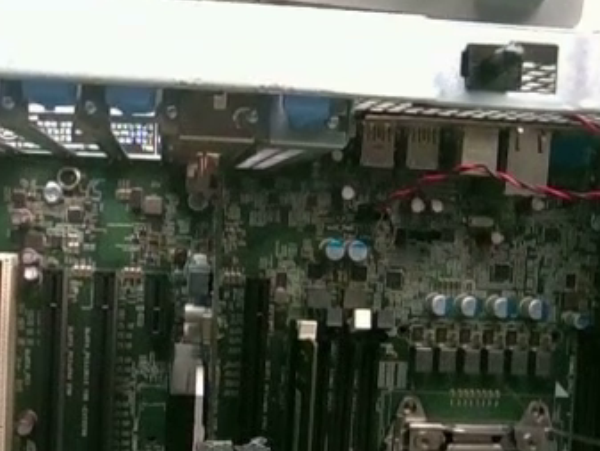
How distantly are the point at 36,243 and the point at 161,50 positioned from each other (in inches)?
6.44

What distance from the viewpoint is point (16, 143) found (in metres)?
0.231

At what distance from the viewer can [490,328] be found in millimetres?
307

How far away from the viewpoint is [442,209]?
0.291m

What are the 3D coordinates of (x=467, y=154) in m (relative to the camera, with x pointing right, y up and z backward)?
(0.062, 0.027, -0.275)

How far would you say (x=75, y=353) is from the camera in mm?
275

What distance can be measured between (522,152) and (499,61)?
0.143 metres

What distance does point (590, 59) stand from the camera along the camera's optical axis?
15.1 cm

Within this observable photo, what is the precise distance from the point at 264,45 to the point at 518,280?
20.7 cm

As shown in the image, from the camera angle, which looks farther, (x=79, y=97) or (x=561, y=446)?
(x=561, y=446)

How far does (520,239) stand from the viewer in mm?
310

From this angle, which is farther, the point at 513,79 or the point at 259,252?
the point at 259,252

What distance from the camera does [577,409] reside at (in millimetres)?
315

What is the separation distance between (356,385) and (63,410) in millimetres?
121

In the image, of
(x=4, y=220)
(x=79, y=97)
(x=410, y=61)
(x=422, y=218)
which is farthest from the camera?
(x=422, y=218)

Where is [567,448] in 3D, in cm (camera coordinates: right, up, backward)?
(11.4, -9.6, -31.5)

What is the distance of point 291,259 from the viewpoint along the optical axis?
0.291 meters

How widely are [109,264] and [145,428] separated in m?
0.069

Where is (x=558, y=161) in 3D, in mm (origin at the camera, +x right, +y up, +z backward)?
(105, 26, -306)

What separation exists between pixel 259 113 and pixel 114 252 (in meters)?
0.125

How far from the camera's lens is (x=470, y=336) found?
1.002 ft

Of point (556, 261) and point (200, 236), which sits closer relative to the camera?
point (200, 236)

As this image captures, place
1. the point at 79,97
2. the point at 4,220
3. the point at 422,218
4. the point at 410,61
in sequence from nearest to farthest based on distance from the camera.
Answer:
the point at 410,61
the point at 79,97
the point at 4,220
the point at 422,218
